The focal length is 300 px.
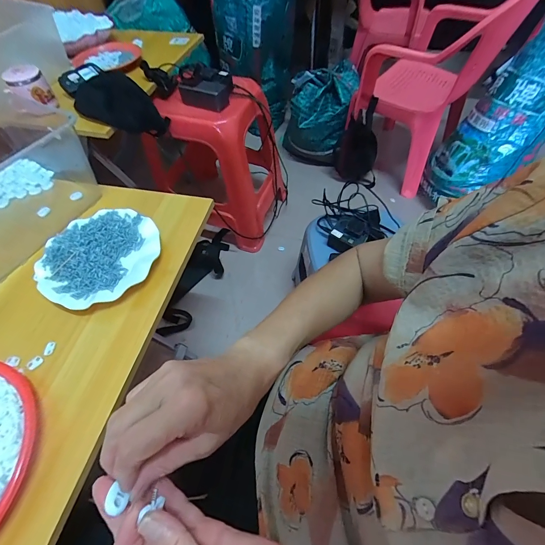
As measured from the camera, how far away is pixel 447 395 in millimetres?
209

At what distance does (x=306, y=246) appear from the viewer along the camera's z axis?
744 millimetres

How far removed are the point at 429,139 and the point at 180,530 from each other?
45.88 inches

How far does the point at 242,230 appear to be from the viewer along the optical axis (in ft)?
3.370

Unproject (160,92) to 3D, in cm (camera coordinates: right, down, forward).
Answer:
(-30.2, -48.5, 80.9)

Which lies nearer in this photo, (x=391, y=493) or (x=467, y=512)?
(x=467, y=512)

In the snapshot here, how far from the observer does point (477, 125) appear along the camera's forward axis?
844mm

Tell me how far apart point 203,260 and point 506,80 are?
96.0cm

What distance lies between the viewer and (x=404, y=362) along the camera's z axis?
0.241 m

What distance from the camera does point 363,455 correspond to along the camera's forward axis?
0.852 ft

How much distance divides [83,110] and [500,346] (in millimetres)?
889

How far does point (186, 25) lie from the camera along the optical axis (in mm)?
1120

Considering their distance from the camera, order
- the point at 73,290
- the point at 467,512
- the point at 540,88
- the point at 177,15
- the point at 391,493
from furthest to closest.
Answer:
the point at 177,15
the point at 540,88
the point at 73,290
the point at 391,493
the point at 467,512

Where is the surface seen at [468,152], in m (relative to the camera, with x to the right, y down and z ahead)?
(0.582, -0.357, 0.894)

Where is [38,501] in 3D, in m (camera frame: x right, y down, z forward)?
(-0.263, 0.257, 0.337)

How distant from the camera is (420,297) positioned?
257mm

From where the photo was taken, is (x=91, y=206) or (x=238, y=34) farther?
(x=238, y=34)

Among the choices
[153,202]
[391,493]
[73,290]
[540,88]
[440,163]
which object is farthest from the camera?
[440,163]

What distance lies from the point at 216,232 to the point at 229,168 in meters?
0.334

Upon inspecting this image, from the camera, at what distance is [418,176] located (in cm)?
109.3

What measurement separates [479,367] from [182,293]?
0.876m

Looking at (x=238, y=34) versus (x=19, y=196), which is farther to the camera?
(x=238, y=34)

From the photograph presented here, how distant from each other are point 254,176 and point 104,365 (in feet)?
3.352
